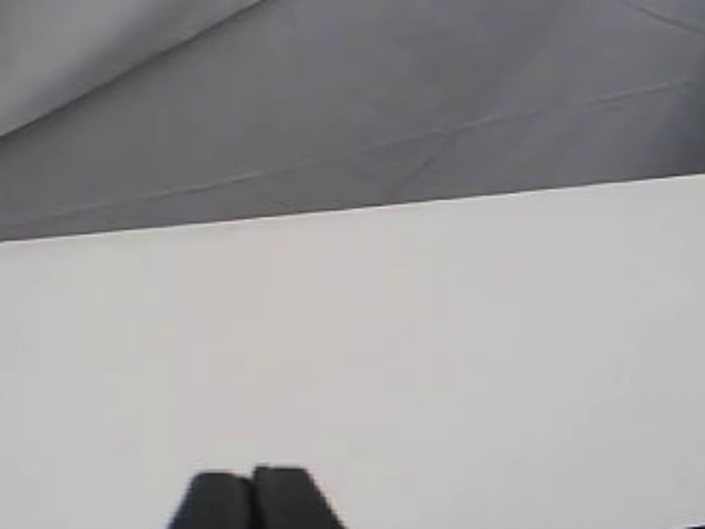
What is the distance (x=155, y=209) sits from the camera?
99.1 cm

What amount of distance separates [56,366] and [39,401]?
0.090 ft

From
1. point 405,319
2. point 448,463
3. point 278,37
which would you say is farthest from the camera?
point 278,37

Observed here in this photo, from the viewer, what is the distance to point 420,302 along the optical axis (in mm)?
557

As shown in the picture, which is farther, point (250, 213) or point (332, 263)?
point (250, 213)

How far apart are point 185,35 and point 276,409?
521 millimetres

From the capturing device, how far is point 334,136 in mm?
1011

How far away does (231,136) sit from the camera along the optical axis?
38.49 inches

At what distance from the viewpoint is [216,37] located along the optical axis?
0.92m

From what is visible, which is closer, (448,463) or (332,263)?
(448,463)

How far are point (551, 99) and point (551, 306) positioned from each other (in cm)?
54.6

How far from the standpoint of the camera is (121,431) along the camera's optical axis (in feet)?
1.51

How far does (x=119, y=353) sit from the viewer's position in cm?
51.0

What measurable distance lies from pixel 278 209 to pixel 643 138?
1.243 ft

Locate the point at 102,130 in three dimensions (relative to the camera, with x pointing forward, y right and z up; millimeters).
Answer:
(938, -225, 121)

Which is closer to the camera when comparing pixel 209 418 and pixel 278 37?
pixel 209 418

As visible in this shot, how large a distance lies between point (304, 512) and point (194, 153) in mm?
887

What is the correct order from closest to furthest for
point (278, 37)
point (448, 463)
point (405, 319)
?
point (448, 463)
point (405, 319)
point (278, 37)

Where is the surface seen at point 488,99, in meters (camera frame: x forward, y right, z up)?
(1.044, 0.129, 0.157)

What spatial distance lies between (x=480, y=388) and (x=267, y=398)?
97 millimetres

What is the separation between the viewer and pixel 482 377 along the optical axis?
19.68 inches

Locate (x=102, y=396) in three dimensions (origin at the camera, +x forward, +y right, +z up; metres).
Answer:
(0.481, -0.116, -0.061)

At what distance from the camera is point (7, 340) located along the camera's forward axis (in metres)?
0.52
